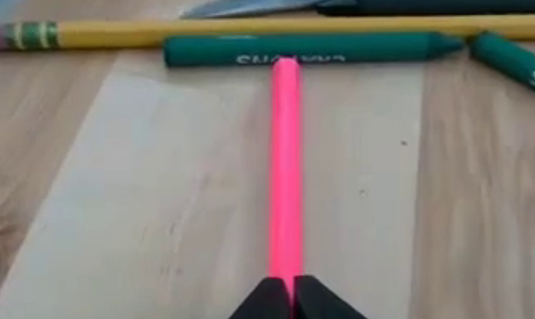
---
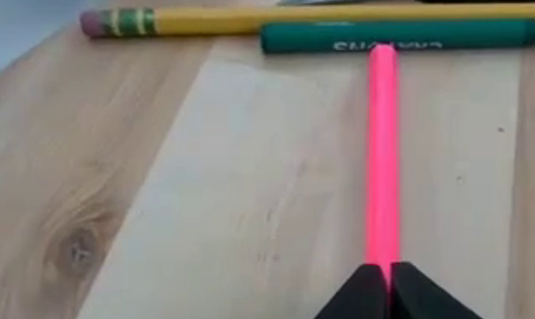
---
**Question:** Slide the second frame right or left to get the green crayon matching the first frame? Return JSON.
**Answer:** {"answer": "left"}

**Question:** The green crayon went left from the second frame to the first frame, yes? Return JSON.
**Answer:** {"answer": "yes"}

